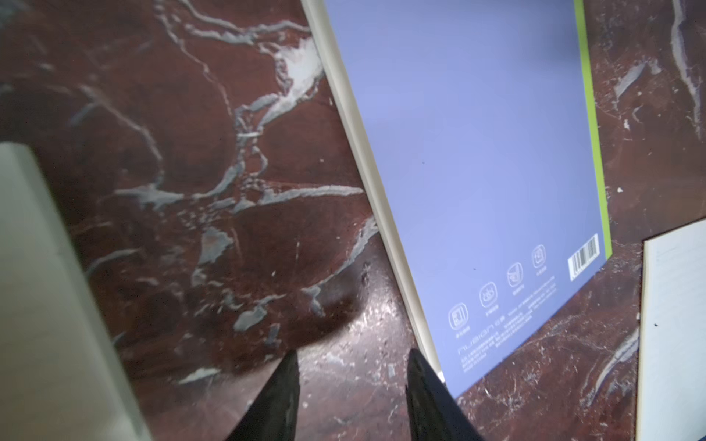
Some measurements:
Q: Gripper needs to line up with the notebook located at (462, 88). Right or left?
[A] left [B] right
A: B
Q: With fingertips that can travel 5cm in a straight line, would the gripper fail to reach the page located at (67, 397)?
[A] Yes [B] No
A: A
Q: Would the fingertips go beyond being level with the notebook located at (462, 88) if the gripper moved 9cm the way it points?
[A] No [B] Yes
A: B
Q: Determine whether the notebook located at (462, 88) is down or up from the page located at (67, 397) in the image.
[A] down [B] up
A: B
